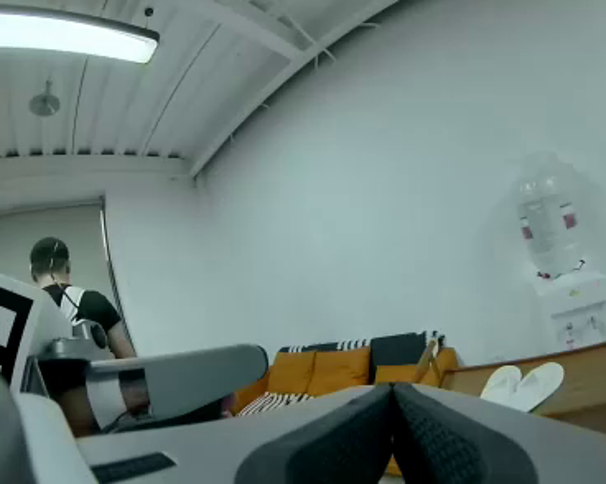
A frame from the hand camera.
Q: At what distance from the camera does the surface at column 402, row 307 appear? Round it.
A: 1.4 m
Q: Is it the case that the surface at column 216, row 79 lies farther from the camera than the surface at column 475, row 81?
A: Yes
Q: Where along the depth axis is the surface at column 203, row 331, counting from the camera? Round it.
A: 2.6 m
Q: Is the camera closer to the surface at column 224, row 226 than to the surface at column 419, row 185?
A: No
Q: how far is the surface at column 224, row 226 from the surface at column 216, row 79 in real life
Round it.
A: 1.4 m
